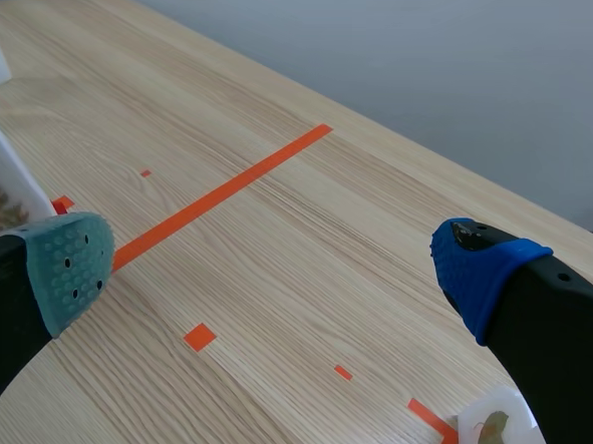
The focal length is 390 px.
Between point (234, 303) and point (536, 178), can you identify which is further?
point (536, 178)

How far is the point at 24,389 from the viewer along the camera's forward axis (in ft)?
0.95

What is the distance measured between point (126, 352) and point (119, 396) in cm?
3.4

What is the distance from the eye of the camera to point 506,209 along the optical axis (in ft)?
1.53

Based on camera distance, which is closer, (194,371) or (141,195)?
(194,371)

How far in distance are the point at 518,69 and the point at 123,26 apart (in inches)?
35.54

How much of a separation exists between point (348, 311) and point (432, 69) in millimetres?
819

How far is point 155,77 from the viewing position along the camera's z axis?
0.59 metres

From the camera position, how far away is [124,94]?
1.826 ft

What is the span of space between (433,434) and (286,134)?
0.38 meters

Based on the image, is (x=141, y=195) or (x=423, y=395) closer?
(x=423, y=395)

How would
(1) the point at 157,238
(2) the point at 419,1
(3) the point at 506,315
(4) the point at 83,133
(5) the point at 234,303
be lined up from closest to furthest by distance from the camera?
(3) the point at 506,315, (5) the point at 234,303, (1) the point at 157,238, (4) the point at 83,133, (2) the point at 419,1

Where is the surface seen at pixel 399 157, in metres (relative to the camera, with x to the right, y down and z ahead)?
(0.137, -0.085, 0.517)

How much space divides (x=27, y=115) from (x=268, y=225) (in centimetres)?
35.2

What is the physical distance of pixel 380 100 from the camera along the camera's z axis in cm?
104.0

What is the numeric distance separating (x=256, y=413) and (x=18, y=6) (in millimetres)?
828

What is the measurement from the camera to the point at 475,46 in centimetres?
91.6

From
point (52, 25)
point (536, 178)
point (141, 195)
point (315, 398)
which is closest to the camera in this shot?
point (315, 398)

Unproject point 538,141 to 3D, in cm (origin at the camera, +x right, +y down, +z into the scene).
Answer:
(71.3, -23.7, 112.4)

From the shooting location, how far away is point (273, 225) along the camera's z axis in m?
0.42

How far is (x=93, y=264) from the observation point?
10.5 centimetres

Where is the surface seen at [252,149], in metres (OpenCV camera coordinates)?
(-0.056, -0.092, 0.499)

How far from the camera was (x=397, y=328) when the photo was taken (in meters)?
0.35
